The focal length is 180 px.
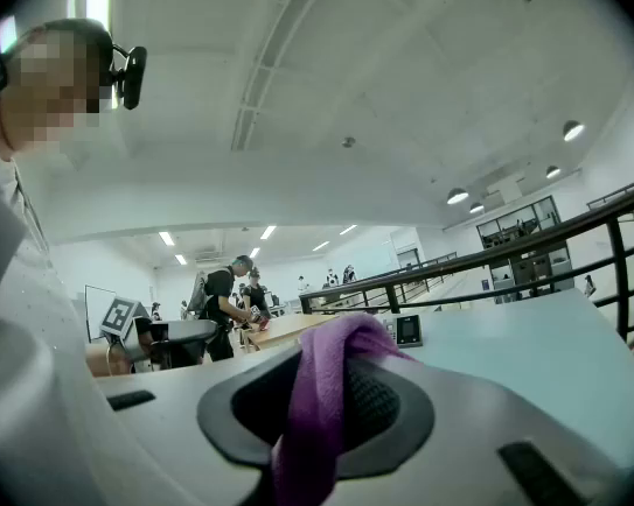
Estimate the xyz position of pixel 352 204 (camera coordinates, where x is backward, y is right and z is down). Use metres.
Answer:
(-3.209, 0.656, -0.913)

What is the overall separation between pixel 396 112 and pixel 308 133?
141.9 cm

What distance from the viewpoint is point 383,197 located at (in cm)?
366.1

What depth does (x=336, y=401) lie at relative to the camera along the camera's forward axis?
0.073 metres

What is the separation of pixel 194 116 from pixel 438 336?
10.134 feet

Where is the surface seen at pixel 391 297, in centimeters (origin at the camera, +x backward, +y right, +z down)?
(-119.3, 54.1, 32.5)

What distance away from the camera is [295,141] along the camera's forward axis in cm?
253.2

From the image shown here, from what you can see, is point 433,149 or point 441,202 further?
point 441,202

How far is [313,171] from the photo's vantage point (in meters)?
2.914

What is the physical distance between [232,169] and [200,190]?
22.61 inches

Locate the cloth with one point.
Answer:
(320, 428)

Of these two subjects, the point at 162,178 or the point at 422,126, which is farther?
the point at 422,126

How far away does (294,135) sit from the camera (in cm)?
242.8

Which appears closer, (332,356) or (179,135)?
(332,356)

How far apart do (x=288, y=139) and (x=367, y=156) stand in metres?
1.491

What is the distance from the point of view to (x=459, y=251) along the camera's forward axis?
5.262m

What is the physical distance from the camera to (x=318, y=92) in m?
1.832

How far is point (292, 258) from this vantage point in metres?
6.202
